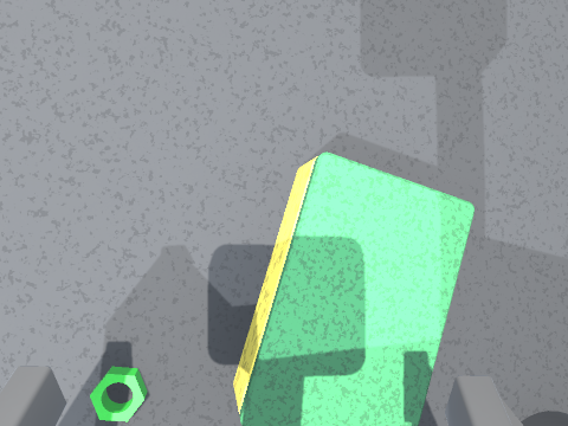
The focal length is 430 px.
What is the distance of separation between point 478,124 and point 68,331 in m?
0.19

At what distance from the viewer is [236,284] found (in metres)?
0.17

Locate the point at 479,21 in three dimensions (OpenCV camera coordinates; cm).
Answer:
(8.8, -8.6, 19.5)

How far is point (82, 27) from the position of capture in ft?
0.54

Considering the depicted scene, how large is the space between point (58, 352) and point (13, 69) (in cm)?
10.4

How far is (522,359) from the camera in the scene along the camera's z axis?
193mm

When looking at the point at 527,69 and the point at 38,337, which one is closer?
the point at 38,337

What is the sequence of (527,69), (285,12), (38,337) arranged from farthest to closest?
(527,69)
(285,12)
(38,337)

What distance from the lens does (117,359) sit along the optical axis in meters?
0.16

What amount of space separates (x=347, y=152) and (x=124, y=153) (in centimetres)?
8.8

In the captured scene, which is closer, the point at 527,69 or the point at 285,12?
the point at 285,12

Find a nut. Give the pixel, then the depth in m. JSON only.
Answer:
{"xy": [113, 407], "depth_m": 0.157}

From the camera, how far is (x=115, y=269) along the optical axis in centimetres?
16.3

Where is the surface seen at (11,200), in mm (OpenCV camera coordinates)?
(-98, -4, 157)

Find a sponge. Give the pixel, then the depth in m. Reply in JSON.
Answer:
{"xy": [352, 299], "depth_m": 0.143}

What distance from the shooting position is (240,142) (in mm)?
173

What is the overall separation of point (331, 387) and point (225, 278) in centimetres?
5.8

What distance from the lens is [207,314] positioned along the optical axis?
168 millimetres

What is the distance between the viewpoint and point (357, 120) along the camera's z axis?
182 mm
